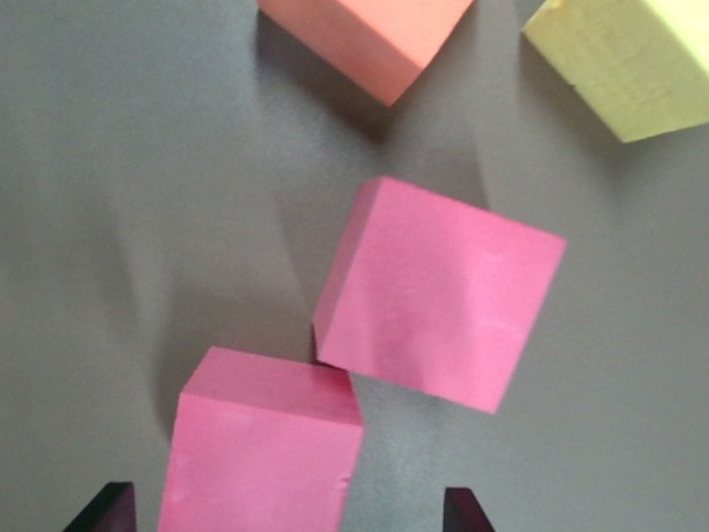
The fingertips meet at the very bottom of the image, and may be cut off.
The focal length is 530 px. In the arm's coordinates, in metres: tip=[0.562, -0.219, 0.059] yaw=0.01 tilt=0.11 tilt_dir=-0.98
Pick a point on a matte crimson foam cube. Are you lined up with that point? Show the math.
Matte crimson foam cube: pixel (267, 439)
Spot straight below the gripper: (290, 501)
Gap right in the image ≈ -0.007 m
Gap up in the image ≈ 0.022 m
Image right, in the arm's axes = (cos(yaw), sin(yaw)) = (cos(0.01), sin(0.01)) = (1.000, 0.010)
Image up, in the arm's axes = (-sin(yaw), cos(yaw)) = (-0.010, 1.000)
Move = gap right × image right + gap up × image up = -0.007 × (1.000, 0.010) + 0.022 × (-0.010, 1.000) = (-0.007, 0.022) m
New position = tip + move = (0.562, -0.219) + (-0.007, 0.022) = (0.555, -0.197) m
Length of the move = √((-0.007)² + 0.022²) = 0.023 m
Lined up (within 0.02 m)? 0.023 ≥ 0.02, so no
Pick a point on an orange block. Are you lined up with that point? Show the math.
Orange block: pixel (378, 33)
Spot straight below the gripper: (290, 501)
Gap right in the image ≈ 0.029 m
Gap up in the image ≈ 0.142 m
Image right, in the arm's axes = (cos(yaw), sin(yaw)) = (cos(0.01), sin(0.01)) = (1.000, 0.010)
Image up, in the arm's axes = (-sin(yaw), cos(yaw)) = (-0.010, 1.000)
Move = gap right × image right + gap up × image up = 0.029 × (1.000, 0.010) + 0.142 × (-0.010, 1.000) = (0.028, 0.142) m
New position = tip + move = (0.562, -0.219) + (0.028, 0.142) = (0.590, -0.077) m
Length of the move = √(0.028² + 0.142²) = 0.145 m
Lined up (within 0.02 m)? 0.145 ≥ 0.02, so no
